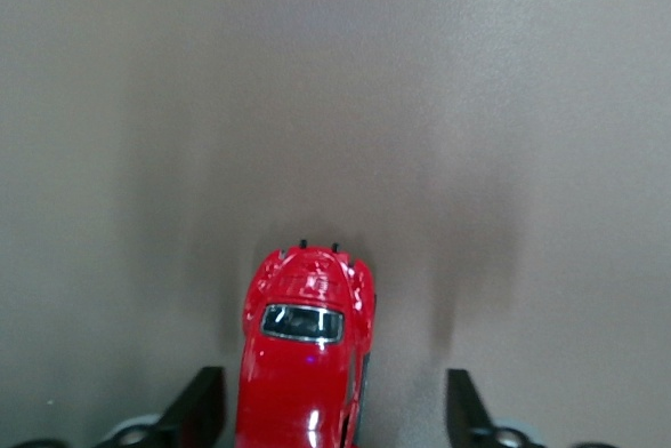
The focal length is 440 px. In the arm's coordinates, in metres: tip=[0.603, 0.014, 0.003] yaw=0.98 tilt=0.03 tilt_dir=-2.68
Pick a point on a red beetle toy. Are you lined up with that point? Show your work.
Red beetle toy: at (302, 388)
Where the gripper would land: (338, 384)
Gap right in the picture ≈ -0.006 m
Gap up in the picture ≈ 0.018 m
Picture right, in the arm's axes = (cos(yaw), sin(yaw)) = (cos(0.98), sin(0.98)) = (0.557, 0.830)
Picture up, in the arm's axes = (-sin(yaw), cos(yaw)) = (-0.830, 0.557)
Move = gap right × picture right + gap up × picture up = -0.006 × (0.557, 0.830) + 0.018 × (-0.830, 0.557) = (-0.018, 0.005) m
New position = tip + move = (0.603, 0.014) + (-0.018, 0.005) = (0.585, 0.019) m
Length of the move = √((-0.018)² + 0.005²) = 0.019 m
Lined up (within 0.02 m)? 0.019 < 0.02, so yes
